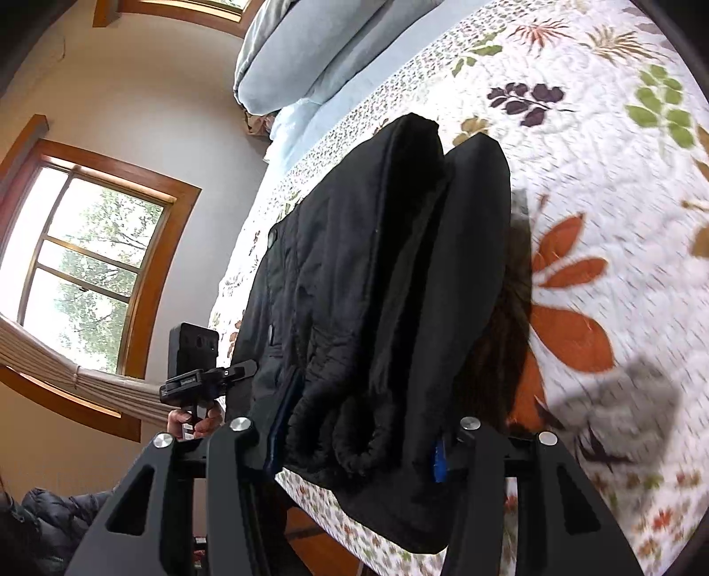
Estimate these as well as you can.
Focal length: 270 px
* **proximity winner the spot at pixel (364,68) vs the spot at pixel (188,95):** The spot at pixel (364,68)
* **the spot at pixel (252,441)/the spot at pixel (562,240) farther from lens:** The spot at pixel (562,240)
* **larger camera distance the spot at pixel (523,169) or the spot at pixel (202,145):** The spot at pixel (202,145)
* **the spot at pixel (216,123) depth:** 1.65 m
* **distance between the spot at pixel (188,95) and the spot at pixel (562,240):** 2.64 m
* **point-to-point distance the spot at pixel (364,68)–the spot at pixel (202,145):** 1.60 m
